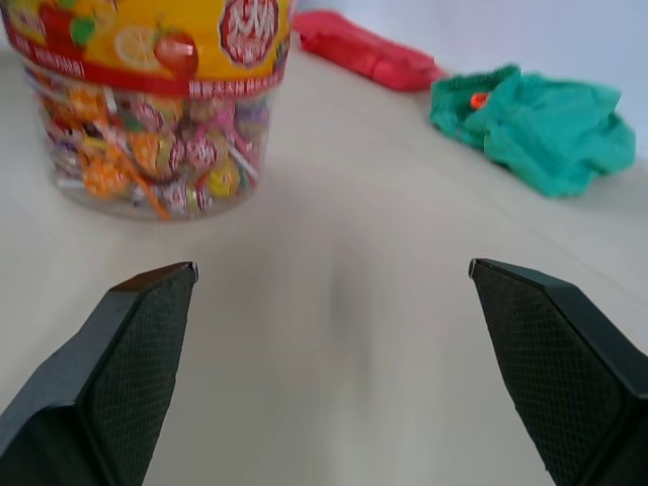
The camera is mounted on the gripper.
### In this picture, how far from the camera is pixel column 552, row 151? Report lengths in cm. Tell me briefly.
Approximately 38cm.

### Let me know the depth of pixel column 44, row 15. Report lengths in cm. Tell me briefly.
Maybe 15cm.

### Report the point-to-point distance between pixel column 170, row 142 and pixel column 110, row 39. Report lengths in cm. Tell me briefly.
The distance is about 5cm.

### Which one's further back, pixel column 53, row 425 or pixel column 223, row 38? Tell me briefly.
The farther one is pixel column 223, row 38.

### camera to pixel column 170, row 142 distance pls
Report lengths in cm. Tell me briefly.
The depth is 19cm.

### Compute the depth of pixel column 154, row 165 in camera coordinates. Report lengths in cm. Tell me briefly.
Estimated at 20cm.

### How much distance lies between pixel column 154, row 165 and pixel column 44, row 15, point to point? Report lengths in cm. Tell me briefly.
Looks like 7cm.

